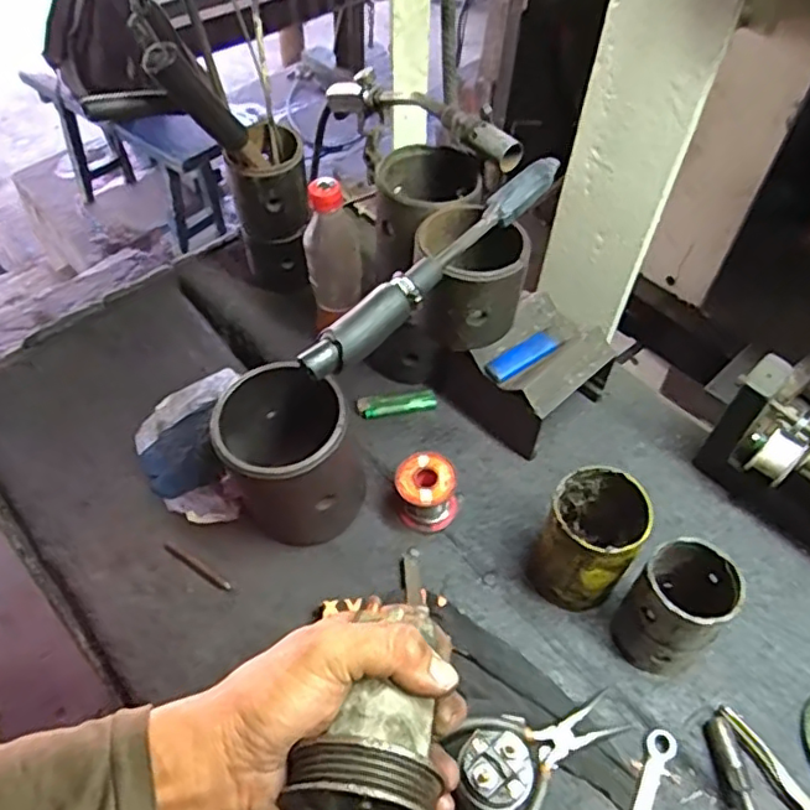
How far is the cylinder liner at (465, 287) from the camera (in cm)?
55.9
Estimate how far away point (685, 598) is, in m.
0.505
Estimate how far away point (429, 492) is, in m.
0.601
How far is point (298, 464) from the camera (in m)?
0.549
